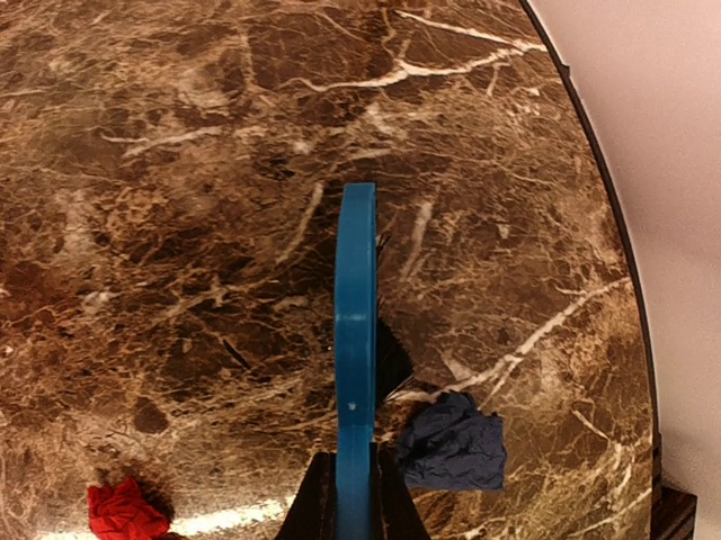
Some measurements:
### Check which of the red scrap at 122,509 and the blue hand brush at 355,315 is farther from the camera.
the red scrap

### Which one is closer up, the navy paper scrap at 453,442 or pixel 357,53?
the navy paper scrap at 453,442

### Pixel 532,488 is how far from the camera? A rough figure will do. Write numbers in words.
seven inches

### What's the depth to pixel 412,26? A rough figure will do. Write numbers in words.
eight inches

